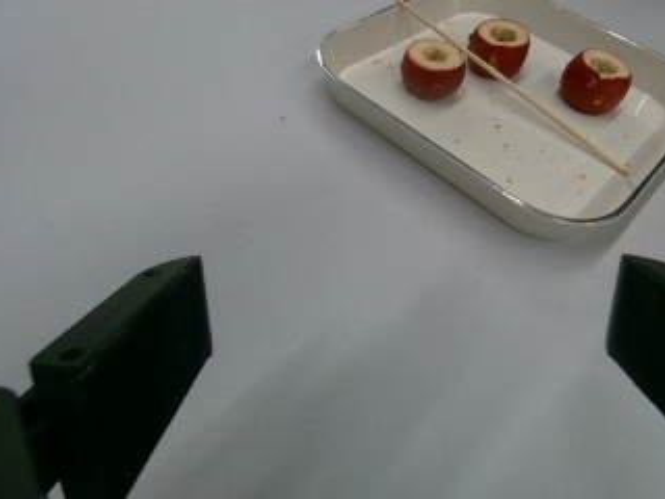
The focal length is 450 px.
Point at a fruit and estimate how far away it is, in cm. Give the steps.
Pixel: (595, 77)
Opposite edges: (570, 105), (617, 58)
Size in pixels = sqrt((617 - 570)**2 + (105 - 58)**2) = 66 px
True size ~ 3.1 cm
Depth = focal length * true size / size in pixels = 450 * 3.1 / 66 = 21.1 cm
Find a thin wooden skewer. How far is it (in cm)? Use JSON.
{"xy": [607, 159], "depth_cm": 20.0}
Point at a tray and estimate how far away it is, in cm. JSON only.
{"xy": [476, 134], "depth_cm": 20.3}
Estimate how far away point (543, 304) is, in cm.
15.6
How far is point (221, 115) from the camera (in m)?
0.199
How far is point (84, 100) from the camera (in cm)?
19.5
